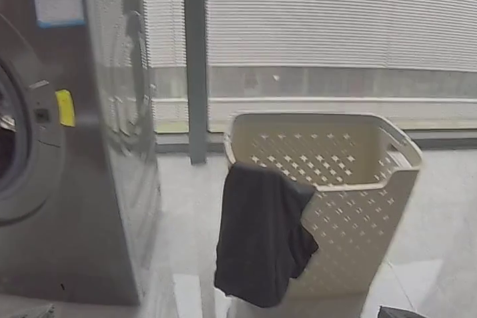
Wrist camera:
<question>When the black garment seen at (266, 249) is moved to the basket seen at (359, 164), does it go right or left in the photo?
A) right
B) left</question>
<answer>A</answer>
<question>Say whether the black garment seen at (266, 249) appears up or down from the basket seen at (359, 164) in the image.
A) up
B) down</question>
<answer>B</answer>
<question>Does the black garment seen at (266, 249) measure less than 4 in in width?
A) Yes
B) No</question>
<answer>B</answer>
